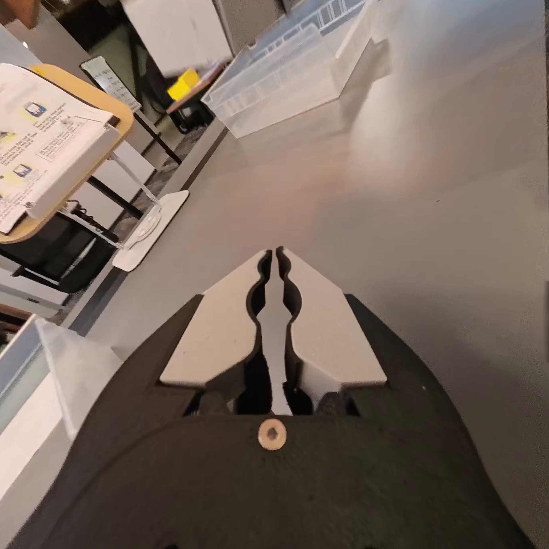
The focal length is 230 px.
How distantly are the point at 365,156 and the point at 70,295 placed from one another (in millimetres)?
4343

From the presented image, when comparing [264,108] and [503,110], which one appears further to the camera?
[264,108]

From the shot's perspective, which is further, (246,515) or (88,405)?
(88,405)

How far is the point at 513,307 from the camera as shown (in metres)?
0.132

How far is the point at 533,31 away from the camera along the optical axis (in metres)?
0.230

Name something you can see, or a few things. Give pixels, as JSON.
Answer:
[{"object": "clear plastic bin", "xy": [279, 86]}]

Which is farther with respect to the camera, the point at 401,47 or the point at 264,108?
the point at 264,108

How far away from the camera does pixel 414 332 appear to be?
152 mm

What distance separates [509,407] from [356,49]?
525 mm

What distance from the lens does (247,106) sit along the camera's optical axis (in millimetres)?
458

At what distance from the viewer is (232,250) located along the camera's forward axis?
1.042ft

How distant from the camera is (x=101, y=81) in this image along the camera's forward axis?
1525mm

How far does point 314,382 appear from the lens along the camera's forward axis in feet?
0.221

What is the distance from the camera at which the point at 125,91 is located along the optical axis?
1.669m

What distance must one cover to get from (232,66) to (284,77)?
0.777ft

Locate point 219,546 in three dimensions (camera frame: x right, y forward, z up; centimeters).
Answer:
(-0.9, 3.6, -4.3)

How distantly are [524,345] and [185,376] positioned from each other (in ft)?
0.552

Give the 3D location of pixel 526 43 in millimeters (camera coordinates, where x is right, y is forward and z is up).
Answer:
(248, 226, 227)
